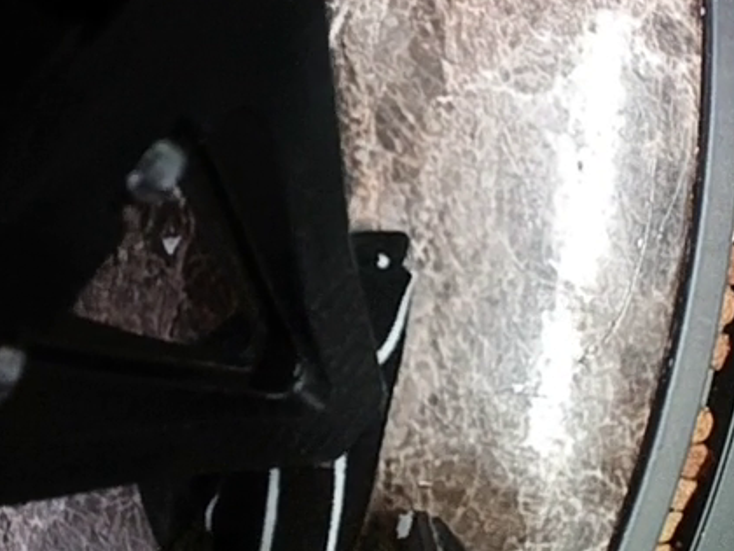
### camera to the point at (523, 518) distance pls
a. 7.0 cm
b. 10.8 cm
b

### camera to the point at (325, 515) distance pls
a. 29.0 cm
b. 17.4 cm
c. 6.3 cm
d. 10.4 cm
d

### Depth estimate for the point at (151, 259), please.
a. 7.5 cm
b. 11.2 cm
b

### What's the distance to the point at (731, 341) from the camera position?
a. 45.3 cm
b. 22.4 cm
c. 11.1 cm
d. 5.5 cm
c

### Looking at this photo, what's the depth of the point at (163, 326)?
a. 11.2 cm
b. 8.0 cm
a

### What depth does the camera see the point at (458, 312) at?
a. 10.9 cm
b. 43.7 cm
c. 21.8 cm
a

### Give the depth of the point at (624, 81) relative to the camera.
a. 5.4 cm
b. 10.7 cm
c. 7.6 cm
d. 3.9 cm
b

